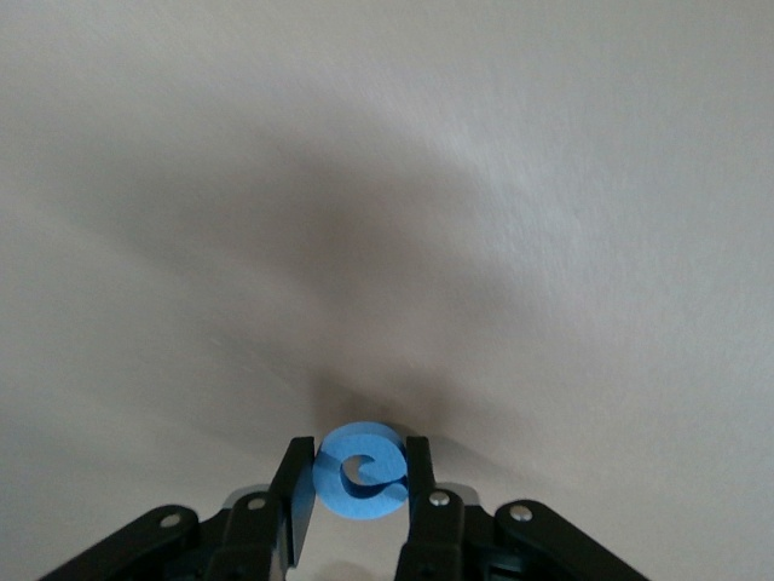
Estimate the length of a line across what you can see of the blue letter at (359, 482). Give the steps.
Actual size ≈ 3.2 cm
Edge pixels: (357, 423), (361, 519)
Apparent size = √((361 - 357)² + (519 - 423)²) = 96 px
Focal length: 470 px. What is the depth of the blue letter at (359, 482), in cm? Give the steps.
Distance from the camera = focal length × actual size / apparent size = 470 × 3.2 / 96 = 15.7 cm
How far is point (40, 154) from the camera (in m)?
0.145
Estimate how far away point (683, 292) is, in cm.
14.8
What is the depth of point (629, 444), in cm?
16.0
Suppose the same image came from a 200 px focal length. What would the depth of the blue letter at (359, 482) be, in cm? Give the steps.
Distance from the camera = focal length × actual size / apparent size = 200 × 3.2 / 96 = 6.7 cm
